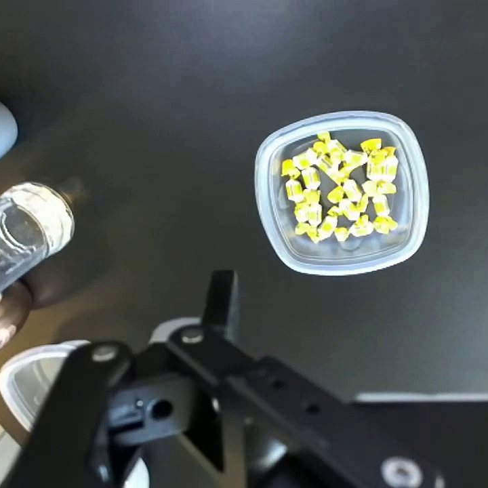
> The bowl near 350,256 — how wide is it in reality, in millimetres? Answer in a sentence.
The width of the bowl near 350,256 is 186mm.
